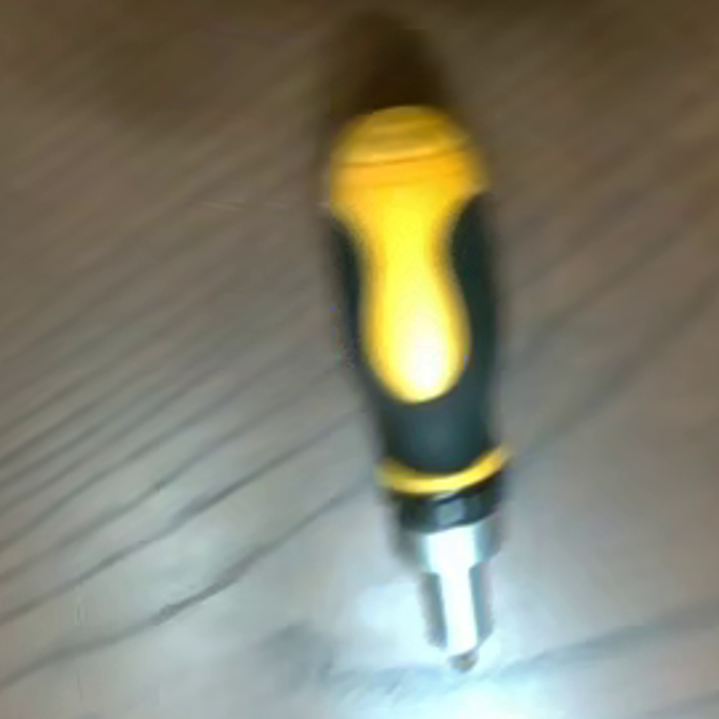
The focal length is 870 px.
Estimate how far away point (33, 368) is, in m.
0.178
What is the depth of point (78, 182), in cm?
16.7
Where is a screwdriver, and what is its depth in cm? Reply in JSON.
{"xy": [403, 169], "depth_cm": 14.0}
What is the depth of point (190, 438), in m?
0.182
